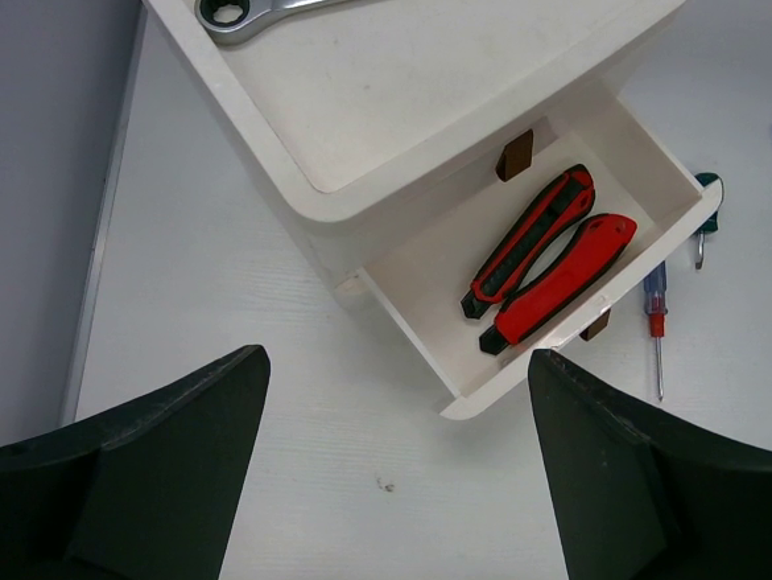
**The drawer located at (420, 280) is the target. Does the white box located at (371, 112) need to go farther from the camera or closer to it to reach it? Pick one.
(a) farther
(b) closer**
a

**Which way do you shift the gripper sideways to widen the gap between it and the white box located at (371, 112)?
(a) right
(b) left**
a

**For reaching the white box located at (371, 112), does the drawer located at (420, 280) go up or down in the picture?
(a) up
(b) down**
a

